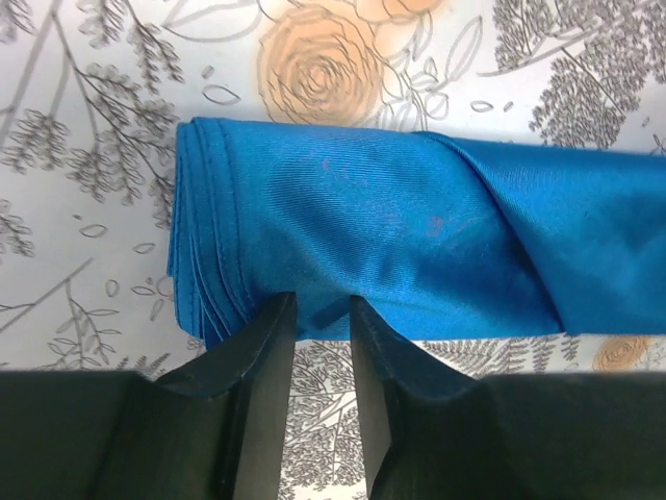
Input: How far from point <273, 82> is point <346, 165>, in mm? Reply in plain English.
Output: The segment joining point <346, 165> and point <273, 82> has a length of 33 mm.
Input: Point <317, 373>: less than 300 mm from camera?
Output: Yes
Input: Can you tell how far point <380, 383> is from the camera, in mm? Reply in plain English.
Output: The range from the camera to point <380, 383> is 71 mm.
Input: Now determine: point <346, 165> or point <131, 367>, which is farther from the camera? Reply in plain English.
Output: When point <346, 165> and point <131, 367> are compared by camera distance, the farther is point <131, 367>.
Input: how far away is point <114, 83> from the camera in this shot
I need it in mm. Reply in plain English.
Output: Point <114, 83> appears at a camera distance of 109 mm.
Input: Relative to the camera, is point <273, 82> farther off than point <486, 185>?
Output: No
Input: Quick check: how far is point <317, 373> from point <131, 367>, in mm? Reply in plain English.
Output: The straight-line distance between point <317, 373> and point <131, 367> is 74 mm.
